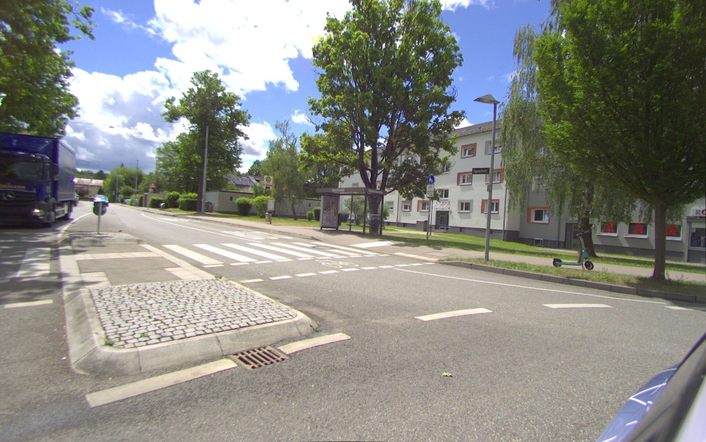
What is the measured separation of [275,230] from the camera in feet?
65.5

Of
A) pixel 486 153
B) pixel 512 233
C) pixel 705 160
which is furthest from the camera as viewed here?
pixel 486 153

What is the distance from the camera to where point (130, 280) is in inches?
271

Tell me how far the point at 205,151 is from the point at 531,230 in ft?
109

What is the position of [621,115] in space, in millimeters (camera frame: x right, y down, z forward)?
(6466, -2302, 8620)

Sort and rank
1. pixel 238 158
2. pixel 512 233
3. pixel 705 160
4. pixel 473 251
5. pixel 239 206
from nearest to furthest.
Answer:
1. pixel 705 160
2. pixel 473 251
3. pixel 512 233
4. pixel 238 158
5. pixel 239 206

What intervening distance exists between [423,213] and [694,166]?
3440 cm

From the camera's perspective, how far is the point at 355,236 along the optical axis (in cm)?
1786

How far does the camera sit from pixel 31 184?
50.0 feet

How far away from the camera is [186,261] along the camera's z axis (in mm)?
9144

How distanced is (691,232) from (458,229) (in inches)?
712

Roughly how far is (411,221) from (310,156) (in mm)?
24024

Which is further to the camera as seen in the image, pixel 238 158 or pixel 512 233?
pixel 238 158

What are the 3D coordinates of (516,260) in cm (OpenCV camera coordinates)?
(514, 130, 1116)

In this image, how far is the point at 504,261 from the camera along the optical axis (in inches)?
438

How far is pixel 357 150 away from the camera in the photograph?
82.0ft

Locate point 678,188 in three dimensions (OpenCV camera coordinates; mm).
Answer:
(8284, -675, 9148)

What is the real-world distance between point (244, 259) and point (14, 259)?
511 centimetres

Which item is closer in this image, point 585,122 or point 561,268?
point 585,122

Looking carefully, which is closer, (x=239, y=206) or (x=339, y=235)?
(x=339, y=235)

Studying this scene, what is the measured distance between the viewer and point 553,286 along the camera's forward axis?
27.7ft

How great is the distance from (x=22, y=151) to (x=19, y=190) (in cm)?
176

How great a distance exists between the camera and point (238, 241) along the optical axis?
14312 millimetres
